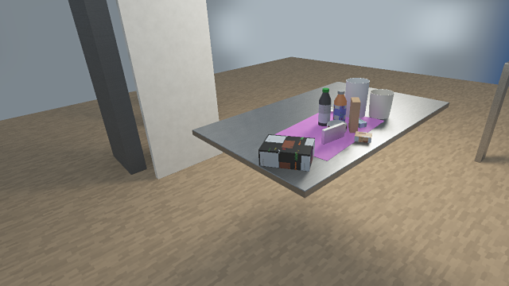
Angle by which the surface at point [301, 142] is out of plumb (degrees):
90
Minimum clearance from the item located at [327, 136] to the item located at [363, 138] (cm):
4.3
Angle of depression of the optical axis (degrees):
26
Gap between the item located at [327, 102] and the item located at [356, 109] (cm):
8.2
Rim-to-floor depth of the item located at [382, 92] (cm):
11.3
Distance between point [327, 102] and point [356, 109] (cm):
13.4
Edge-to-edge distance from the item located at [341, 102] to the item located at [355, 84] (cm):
5.7
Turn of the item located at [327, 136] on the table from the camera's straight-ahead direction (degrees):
58
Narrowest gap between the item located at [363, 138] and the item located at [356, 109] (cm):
3.5
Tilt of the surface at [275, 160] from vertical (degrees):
0
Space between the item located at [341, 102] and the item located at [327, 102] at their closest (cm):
1.6
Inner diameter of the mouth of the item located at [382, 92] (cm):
10.1
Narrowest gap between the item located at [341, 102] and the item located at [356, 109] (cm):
3.0
